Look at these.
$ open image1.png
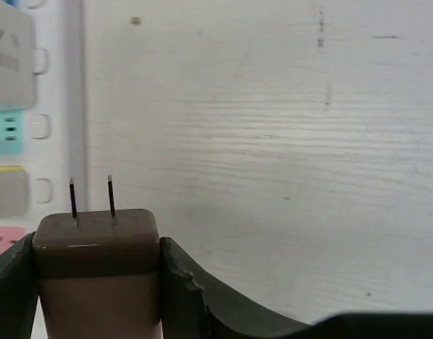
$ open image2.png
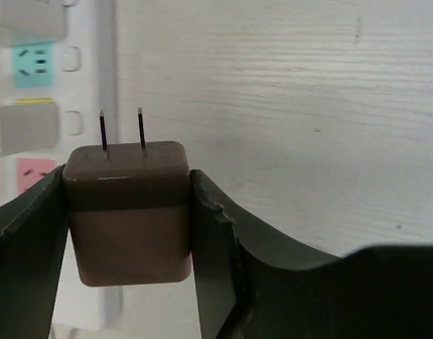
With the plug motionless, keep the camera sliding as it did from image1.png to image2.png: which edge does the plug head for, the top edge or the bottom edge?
the top edge
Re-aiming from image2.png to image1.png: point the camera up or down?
up
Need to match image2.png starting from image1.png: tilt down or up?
down
